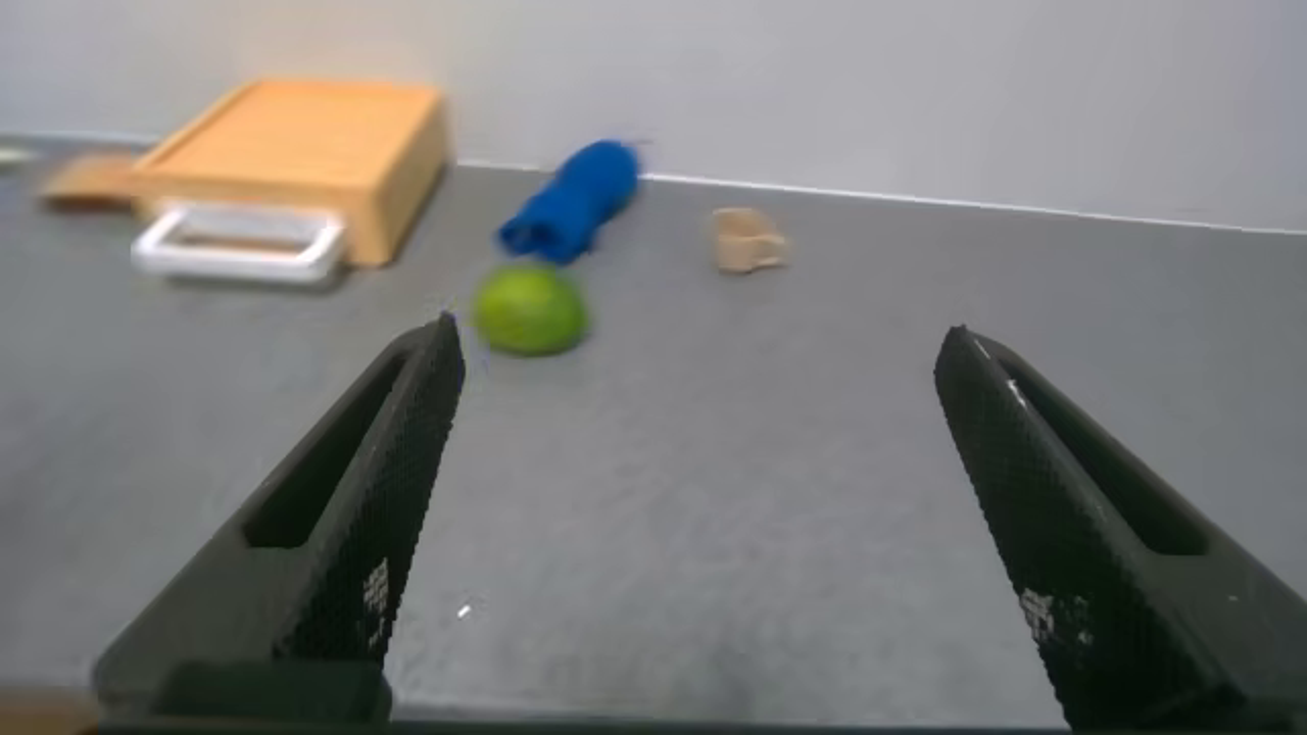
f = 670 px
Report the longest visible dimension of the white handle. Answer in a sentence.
A ruler laid along the white handle would read about 15.2 centimetres.

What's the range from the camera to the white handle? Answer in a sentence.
The range from the camera to the white handle is 54.0 centimetres.

